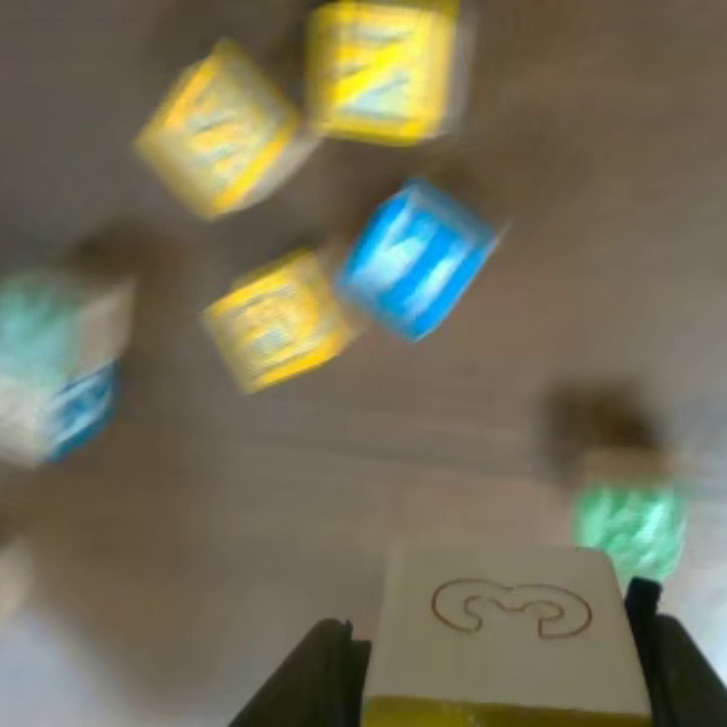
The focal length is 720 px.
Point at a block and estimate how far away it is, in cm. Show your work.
Position in the image: (508, 714)
Edge pixels: (367, 672), (641, 672)
Size in pixels = 641 − 367 = 274 px
Actual size ≈ 3.0 cm
Depth = focal length × actual size ÷ size in pixels = 720 × 3.0 ÷ 274 = 7.9 cm
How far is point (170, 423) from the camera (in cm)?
28.2
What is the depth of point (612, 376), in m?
0.238
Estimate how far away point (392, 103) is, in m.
0.188
